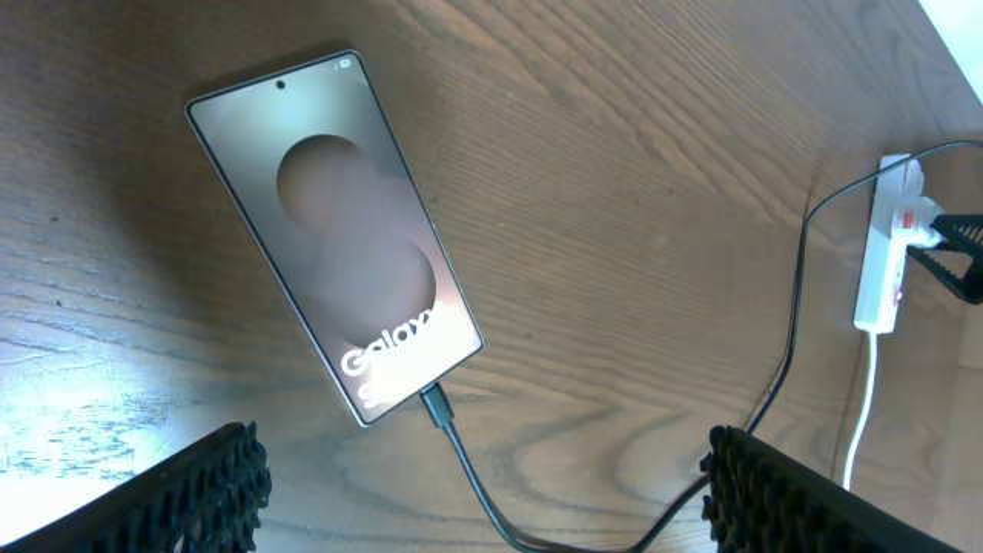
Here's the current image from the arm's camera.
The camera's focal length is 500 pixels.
<question>What planar nudge makes the fingers point straight at the phone located at column 292, row 129?</question>
<answer>Left: 88 mm, up: 35 mm.</answer>
<question>Along the direction of approach, how far does the phone located at column 292, row 129 lie ahead of the tips?</question>
<answer>151 mm.</answer>
